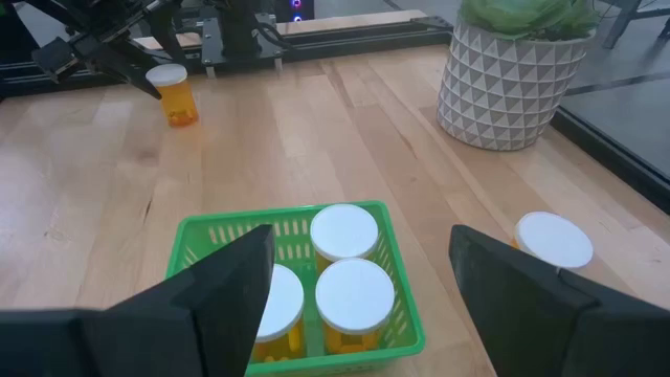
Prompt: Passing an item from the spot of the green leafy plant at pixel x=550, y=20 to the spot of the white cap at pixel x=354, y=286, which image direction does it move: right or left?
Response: Left

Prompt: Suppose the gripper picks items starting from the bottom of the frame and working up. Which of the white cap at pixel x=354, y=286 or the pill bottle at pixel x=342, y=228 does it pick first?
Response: The white cap

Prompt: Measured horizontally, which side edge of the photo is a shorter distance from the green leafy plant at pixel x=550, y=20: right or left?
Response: Right

